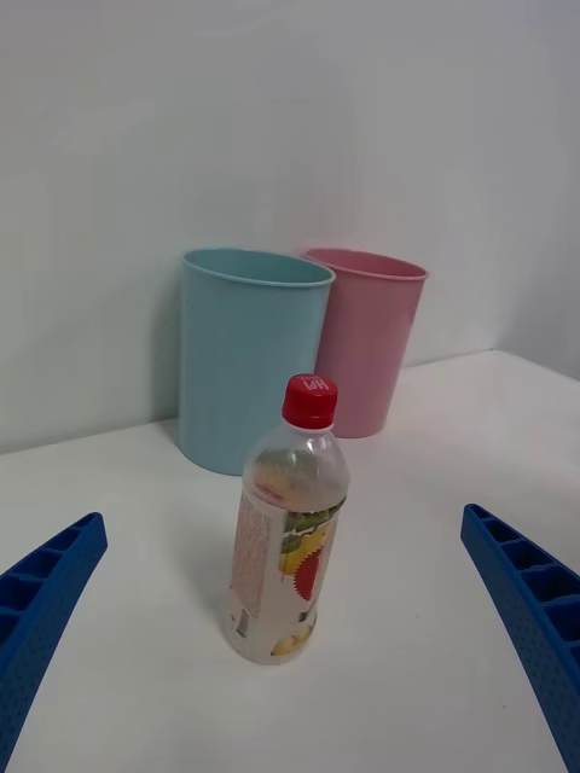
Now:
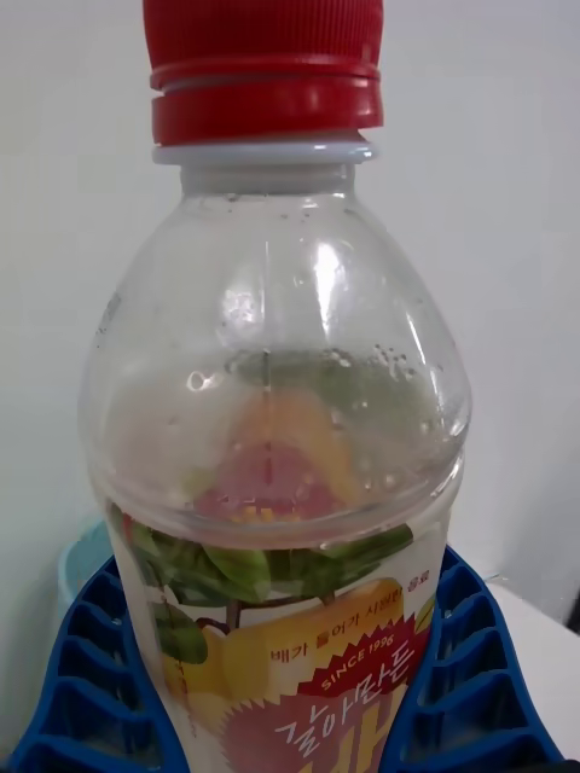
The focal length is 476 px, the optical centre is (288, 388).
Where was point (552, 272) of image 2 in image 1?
[543, 34]
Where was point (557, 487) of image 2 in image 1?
[560, 261]
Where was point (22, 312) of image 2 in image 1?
[131, 92]
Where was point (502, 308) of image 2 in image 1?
[491, 77]
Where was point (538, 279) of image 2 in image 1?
[528, 43]
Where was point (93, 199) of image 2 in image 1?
out of view
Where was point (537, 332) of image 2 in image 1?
[529, 101]
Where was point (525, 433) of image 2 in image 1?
[522, 204]
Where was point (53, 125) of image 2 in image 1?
out of view
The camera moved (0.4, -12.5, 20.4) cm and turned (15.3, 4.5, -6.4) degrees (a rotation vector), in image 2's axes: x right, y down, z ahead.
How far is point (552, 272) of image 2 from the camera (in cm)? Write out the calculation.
In image 1: (543, 34)
Lens distortion: small
With the camera's turn undone = (543, 34) rotated by (-15.3, -4.5, 6.4) degrees = (492, 233)
Parallax in x = 492 - 552 = -60 px
Pixels from centre = 492 - 288 = 204 px
Depth = (focal length × move right - pixels from centre × move ahead) / parallax = (476 × 0.4 - 204 × 20.4) / (-60) = (190.4 - 4161.6) / (-60) = -3971.2 / (-60) = 66.2 cm
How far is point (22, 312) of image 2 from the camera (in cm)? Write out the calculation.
In image 1: (131, 92)
Lens distortion: small
With the camera's turn undone = (131, 92) rotated by (-15.3, -4.5, 6.4) degrees = (135, 226)
Parallax in x = 135 - 22 = 113 px
Pixels from centre = 135 - 288 = -153 px
Depth = (focal length × move right - pixels from centre × move ahead) / parallax = (476 × 0.4 - (-153) × 20.4) / 113 = (190.4 - (-3121.2)) / 113 = 3311.6 / 113 = 29.3 cm
